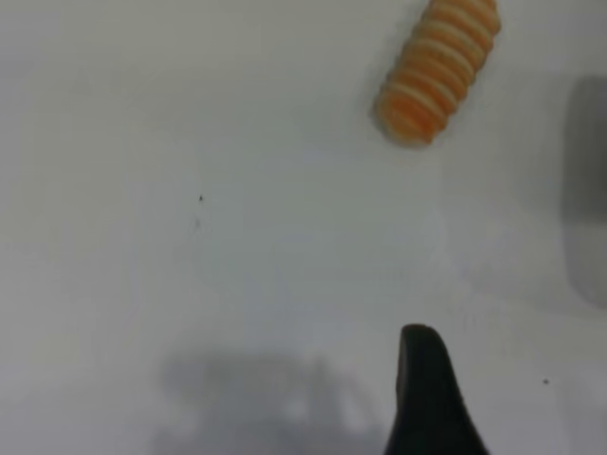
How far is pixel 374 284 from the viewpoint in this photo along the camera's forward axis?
45.8 cm

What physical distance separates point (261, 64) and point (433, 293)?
240 mm

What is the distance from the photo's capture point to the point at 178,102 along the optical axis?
48.5 centimetres

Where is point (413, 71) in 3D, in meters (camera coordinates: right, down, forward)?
(0.081, -0.129, 0.460)

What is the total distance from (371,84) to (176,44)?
169 mm

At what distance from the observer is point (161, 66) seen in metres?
0.492

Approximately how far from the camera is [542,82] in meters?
0.507

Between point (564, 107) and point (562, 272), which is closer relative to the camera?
point (562, 272)

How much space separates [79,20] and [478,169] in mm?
360

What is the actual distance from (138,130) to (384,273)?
23.1 cm

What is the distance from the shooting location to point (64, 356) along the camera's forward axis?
433mm

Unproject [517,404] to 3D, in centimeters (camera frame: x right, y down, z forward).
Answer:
(15.6, 12.8, 44.2)

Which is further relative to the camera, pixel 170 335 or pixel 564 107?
pixel 564 107

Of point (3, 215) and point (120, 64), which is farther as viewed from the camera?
point (120, 64)

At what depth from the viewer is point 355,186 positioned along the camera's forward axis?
476 mm

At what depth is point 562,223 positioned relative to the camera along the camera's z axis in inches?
18.83

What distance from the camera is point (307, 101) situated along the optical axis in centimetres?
49.2

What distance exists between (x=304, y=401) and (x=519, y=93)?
31.5 cm

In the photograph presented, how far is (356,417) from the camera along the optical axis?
433mm

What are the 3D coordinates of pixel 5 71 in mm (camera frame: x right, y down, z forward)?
(-251, -135, 484)

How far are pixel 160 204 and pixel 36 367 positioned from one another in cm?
15.0
